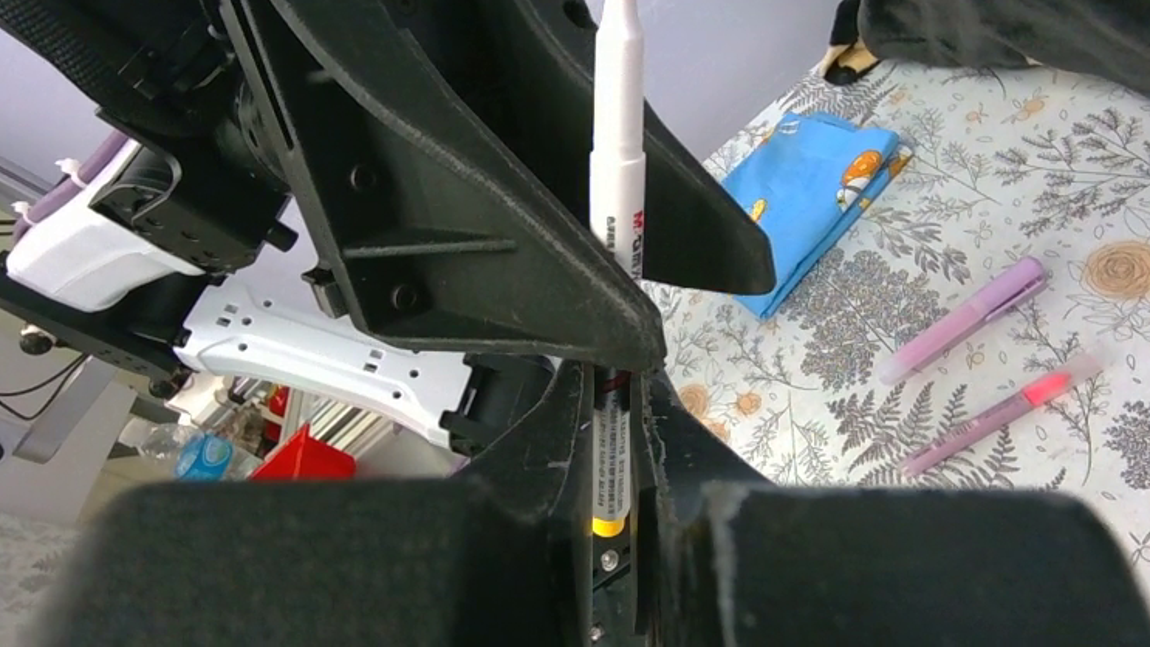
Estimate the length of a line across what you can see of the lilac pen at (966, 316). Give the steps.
Actual span ≈ 11.7 cm
Edge pixels: (877, 376), (1042, 266)
Span in the image = √((1042 − 877)² + (376 − 266)²) = 198 px
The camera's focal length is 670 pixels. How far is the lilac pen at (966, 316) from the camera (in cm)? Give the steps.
Depth = focal length × actual span / span in the image = 670 × 11.7 / 198 = 39.6 cm
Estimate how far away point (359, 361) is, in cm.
46.0
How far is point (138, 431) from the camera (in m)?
0.828
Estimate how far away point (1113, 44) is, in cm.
38.0
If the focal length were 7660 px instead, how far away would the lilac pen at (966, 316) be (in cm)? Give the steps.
Depth = focal length × actual span / span in the image = 7660 × 11.7 / 198 = 452.6 cm
